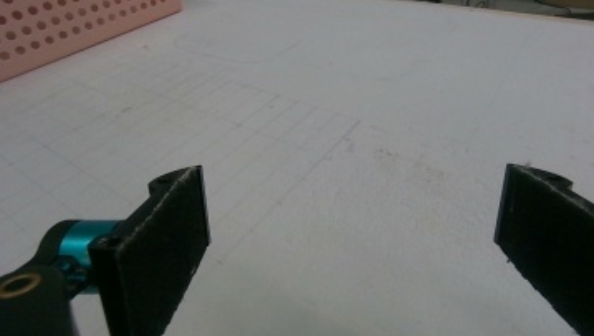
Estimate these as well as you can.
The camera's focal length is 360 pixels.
- How much deeper does pixel (x=80, y=90) sit in the image than pixel (x=351, y=212)? Report lengths in m.
- 0.154 metres
- I wonder if pixel (x=551, y=230) is further away from the camera than pixel (x=366, y=181). Write 1 for yes and 0 for no.
- 0
- As seen in the photo, which lies farther from the camera: pixel (x=323, y=191) or pixel (x=50, y=143)?
- pixel (x=50, y=143)
- Where along the depth axis is pixel (x=394, y=323), counting from the camera? Report lengths in m.
- 0.147 metres
- How far apart, point to point, are pixel (x=366, y=181) and pixel (x=394, y=323)? Report lengths in m.
- 0.087 metres
- Please compute the straight-line distance between pixel (x=351, y=212) and pixel (x=80, y=90). Report lengths in m.
- 0.298 metres
